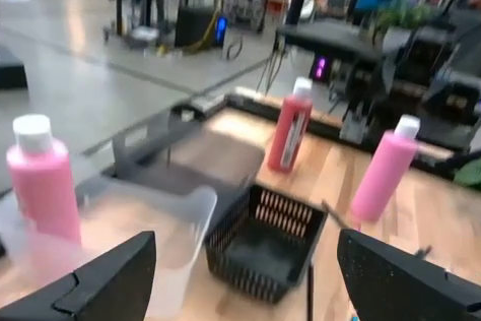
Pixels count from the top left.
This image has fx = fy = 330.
Which side of the fingers is the bins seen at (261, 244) on, and how far over in cm? Round it. Say it as you would aloud. Answer: Five centimetres to the right.
Suppose you drive the end effector forward by 20 centimetres. Would you still come up short of the bins? Answer: Yes.
